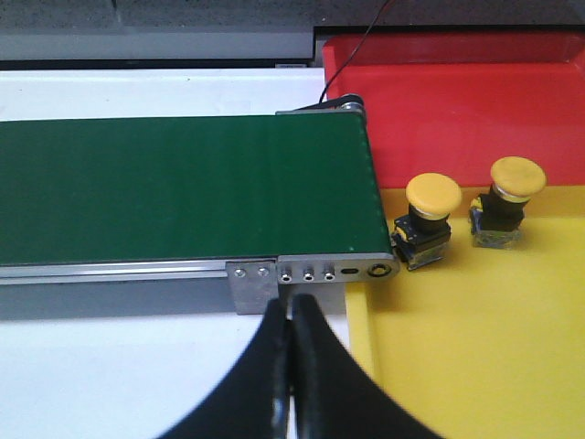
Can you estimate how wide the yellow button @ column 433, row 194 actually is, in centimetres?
I'd estimate 3.7 cm.
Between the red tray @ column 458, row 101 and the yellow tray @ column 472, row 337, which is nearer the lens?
The yellow tray is nearer.
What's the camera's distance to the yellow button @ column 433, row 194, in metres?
0.315 m or so.
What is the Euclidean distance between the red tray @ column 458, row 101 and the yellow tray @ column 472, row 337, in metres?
roughly 0.288 m
